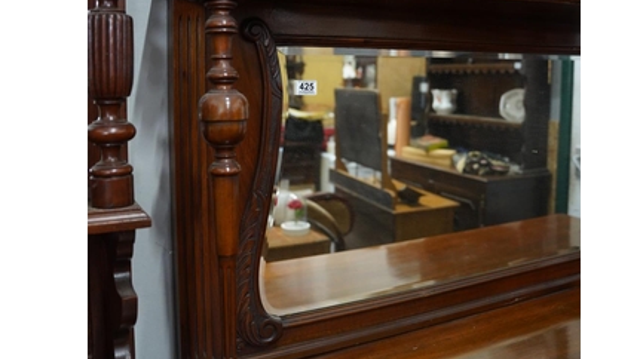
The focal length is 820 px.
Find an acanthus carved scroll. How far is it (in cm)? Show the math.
Location: (259, 201)
Opposite edges: (253, 346), (268, 28)
Apparent size = √((268 − 253)² + (346 − 28)²) = 318 px
Real size ≈ 56.6 cm
Distance from the camera = focal length × real size / apparent size = 820 × 56.6 / 318 = 145.9 cm
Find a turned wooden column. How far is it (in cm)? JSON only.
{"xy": [226, 203], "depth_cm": 120.6}
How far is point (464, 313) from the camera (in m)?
1.67
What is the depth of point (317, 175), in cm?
162.9
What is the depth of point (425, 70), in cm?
173.1
